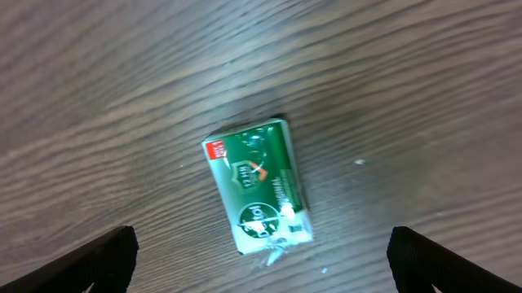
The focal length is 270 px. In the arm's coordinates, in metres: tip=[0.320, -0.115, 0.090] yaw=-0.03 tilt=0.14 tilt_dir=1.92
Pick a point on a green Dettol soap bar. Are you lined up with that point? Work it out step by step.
Green Dettol soap bar: pixel (249, 154)
Where the gripper would land: (265, 166)
Gap right in the image ≈ -0.010 m
Gap up in the image ≈ 0.008 m
Image right, in the arm's axes = (cos(yaw), sin(yaw)) = (cos(-0.03), sin(-0.03)) = (1.000, -0.030)
Image up, in the arm's axes = (-sin(yaw), cos(yaw)) = (0.030, 1.000)
Move = gap right × image right + gap up × image up = -0.010 × (1.000, -0.030) + 0.008 × (0.030, 1.000) = (-0.010, 0.008) m
Goal = tip + move = (0.320, -0.115) + (-0.010, 0.008) = (0.310, -0.107) m
Length of the move = √((-0.010)² + 0.008²) = 0.013 m
Lined up (within 0.02 m)? 0.013 < 0.02, so yes
